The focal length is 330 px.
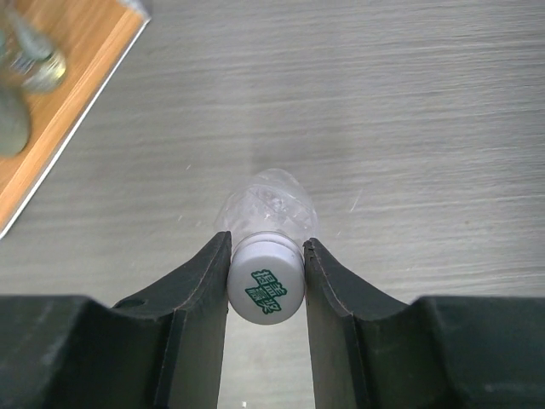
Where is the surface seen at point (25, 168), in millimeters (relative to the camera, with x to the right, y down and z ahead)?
(-272, -39, 362)

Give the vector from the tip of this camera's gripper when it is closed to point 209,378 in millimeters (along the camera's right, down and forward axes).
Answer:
(-16, 33, -52)

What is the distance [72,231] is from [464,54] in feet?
1.595

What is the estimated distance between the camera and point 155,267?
372 mm

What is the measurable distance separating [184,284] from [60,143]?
36.2cm

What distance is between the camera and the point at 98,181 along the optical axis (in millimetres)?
373

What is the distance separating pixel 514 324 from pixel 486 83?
1.419 feet

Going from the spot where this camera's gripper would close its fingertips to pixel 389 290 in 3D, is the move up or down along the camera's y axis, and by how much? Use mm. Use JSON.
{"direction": "down", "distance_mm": 78}

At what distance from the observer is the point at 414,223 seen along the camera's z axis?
373 mm

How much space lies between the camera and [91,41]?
362mm

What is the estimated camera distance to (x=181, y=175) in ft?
1.224

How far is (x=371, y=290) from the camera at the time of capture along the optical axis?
8.6 centimetres

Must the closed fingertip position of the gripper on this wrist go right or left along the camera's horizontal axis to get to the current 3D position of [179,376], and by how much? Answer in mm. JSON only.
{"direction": "left", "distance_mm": 16}

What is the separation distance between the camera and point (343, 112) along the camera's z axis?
1.226 ft

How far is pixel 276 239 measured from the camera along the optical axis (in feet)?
0.419

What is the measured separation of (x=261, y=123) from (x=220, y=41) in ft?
0.341

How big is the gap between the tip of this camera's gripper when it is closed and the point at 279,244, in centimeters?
2.5

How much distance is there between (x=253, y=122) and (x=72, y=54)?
0.211m

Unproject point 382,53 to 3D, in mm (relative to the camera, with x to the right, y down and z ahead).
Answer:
(123, -171, 374)

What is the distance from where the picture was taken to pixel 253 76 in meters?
0.374

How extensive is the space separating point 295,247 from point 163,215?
276 millimetres

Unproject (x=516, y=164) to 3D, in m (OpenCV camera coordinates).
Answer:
(0.275, -0.045, 0.374)
